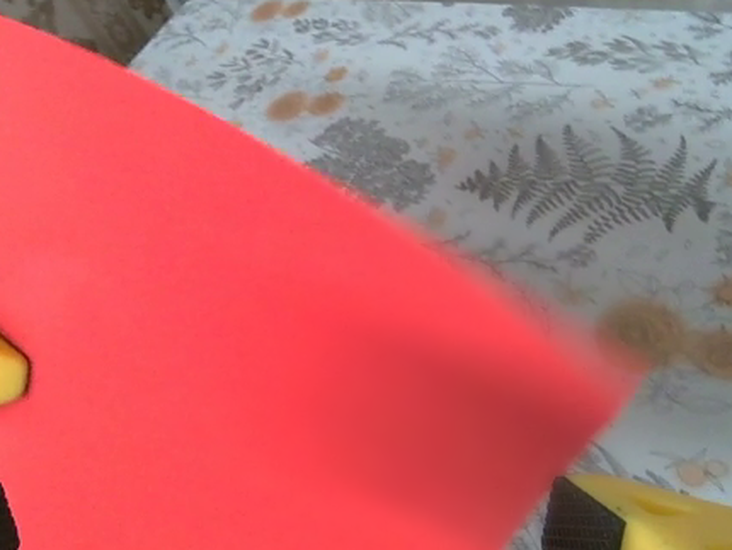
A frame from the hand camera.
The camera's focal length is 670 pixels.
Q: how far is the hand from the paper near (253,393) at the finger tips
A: Distance is 9.7 centimetres.
